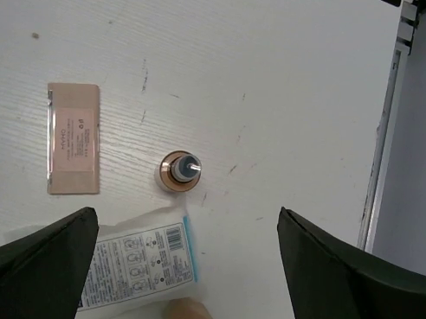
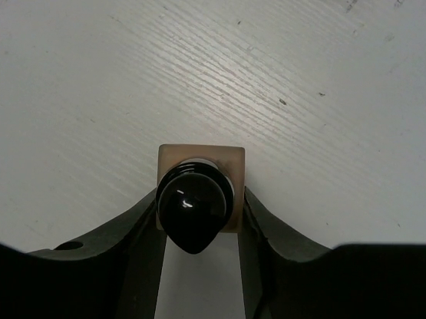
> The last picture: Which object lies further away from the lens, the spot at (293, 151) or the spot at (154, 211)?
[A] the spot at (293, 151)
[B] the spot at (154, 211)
A
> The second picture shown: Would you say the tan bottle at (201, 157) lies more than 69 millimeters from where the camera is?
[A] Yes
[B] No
A
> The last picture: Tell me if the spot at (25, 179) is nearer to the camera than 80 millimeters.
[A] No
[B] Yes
A
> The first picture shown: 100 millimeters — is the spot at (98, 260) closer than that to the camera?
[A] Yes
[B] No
B
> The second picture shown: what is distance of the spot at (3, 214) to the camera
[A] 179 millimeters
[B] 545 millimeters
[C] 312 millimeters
A
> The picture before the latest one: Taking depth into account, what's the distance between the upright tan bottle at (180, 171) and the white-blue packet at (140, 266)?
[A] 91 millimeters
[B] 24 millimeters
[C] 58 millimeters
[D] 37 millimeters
A
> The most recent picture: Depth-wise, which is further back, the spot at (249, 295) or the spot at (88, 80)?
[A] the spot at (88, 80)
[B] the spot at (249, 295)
A
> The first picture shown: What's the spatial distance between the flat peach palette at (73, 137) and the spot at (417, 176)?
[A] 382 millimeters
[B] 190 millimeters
A
